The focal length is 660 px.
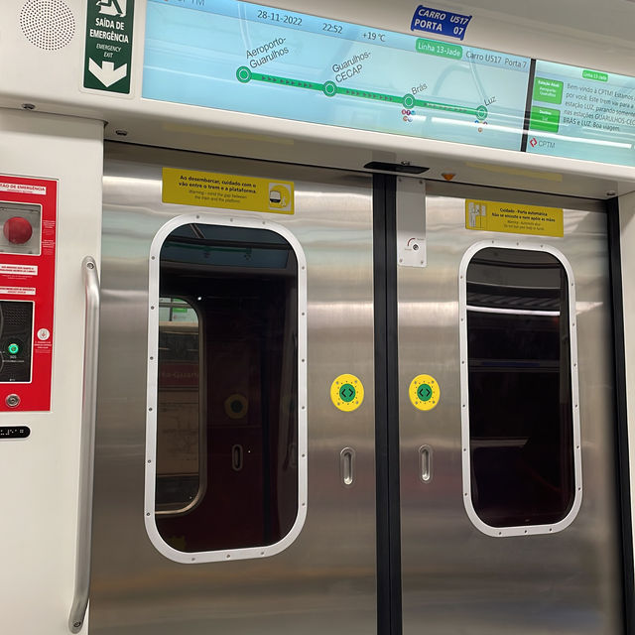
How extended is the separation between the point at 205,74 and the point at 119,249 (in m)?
0.67

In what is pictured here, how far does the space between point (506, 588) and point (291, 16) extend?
2403 mm

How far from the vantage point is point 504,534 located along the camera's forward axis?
2785 millimetres

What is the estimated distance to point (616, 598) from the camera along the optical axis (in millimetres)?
2969

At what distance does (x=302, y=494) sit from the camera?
97.3 inches

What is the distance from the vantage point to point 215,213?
2451 mm

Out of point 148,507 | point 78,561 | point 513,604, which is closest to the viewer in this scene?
point 78,561

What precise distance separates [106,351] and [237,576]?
94 centimetres

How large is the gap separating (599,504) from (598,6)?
2077 millimetres

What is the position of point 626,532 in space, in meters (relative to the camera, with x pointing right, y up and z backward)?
(1.38, -0.96, -2.95)

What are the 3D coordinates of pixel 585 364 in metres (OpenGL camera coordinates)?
(1.22, -0.21, -3.00)

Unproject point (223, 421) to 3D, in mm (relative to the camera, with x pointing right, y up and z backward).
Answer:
(-344, -381, -2416)

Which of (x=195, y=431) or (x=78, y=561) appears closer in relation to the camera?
(x=78, y=561)

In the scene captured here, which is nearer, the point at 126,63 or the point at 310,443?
the point at 126,63

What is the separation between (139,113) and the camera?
2059 millimetres

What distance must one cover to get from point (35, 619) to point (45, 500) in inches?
13.2

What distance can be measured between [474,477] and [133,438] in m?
1.40

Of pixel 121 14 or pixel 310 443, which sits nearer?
pixel 121 14

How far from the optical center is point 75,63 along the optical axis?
196 centimetres

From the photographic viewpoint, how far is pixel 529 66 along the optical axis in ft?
8.46

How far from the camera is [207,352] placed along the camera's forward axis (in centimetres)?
241

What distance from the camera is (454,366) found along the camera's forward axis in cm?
276

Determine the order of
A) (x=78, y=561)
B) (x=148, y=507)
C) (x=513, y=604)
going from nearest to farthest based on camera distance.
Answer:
(x=78, y=561) → (x=148, y=507) → (x=513, y=604)
